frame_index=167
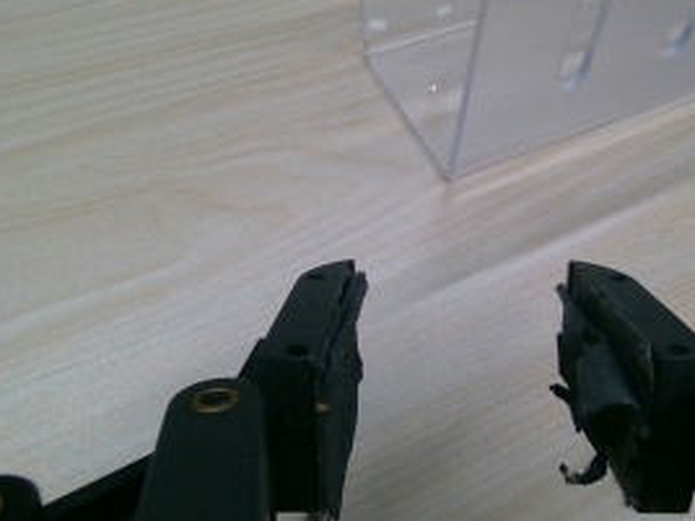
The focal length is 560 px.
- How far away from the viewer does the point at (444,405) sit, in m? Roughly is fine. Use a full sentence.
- The camera's distance to the point at (444,405) comes out to 0.14m.
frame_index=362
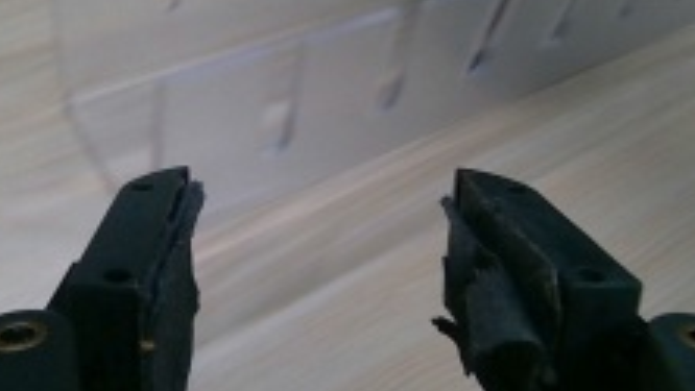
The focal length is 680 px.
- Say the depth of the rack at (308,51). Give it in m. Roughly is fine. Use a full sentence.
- The distance between the lens and the rack at (308,51) is 0.16m.
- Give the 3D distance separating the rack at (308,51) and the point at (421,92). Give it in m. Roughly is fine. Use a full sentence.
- The segment joining the rack at (308,51) and the point at (421,92) has a length of 0.07m.
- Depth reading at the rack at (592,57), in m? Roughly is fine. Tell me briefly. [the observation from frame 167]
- The camera is separated from the rack at (592,57) by 0.16m.
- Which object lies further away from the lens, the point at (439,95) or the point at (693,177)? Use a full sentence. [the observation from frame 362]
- Of the two, the point at (439,95) and the point at (693,177), the farther is the point at (693,177).
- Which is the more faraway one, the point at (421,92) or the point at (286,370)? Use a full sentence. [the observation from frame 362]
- As for the point at (421,92) and the point at (286,370), the farther away is the point at (421,92).
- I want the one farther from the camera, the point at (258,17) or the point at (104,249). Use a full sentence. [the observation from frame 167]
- In terms of distance to the camera, between the point at (258,17) and the point at (104,249) the larger belongs to the point at (258,17).
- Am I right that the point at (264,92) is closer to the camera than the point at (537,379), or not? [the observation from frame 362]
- No
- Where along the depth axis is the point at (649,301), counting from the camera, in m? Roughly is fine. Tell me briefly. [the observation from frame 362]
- The camera is separated from the point at (649,301) by 0.23m.
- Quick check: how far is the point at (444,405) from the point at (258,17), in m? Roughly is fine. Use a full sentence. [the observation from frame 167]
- The actual distance between the point at (444,405) and the point at (258,17) is close to 0.17m.
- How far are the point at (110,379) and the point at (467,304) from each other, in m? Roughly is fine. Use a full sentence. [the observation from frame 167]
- A string stretched from the point at (110,379) to the point at (467,304) would measure 0.10m.
